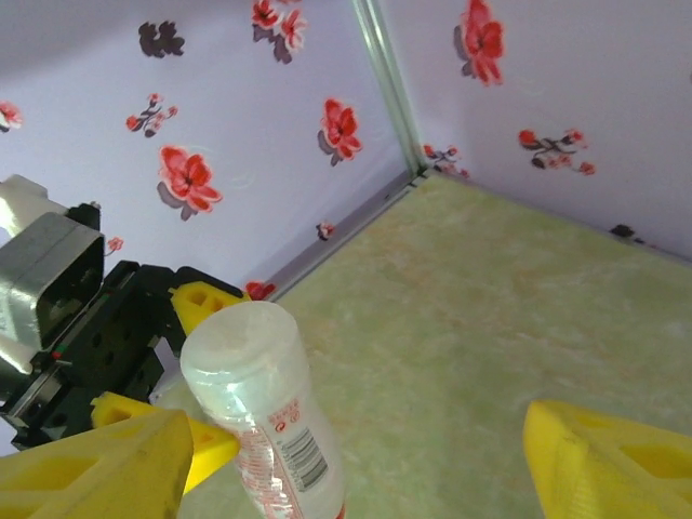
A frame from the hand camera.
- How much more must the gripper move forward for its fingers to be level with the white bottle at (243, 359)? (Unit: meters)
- 0.076m
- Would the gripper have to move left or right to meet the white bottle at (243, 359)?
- left
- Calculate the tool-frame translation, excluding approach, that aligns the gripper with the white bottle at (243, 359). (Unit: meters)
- left 0.047m, then down 0.041m
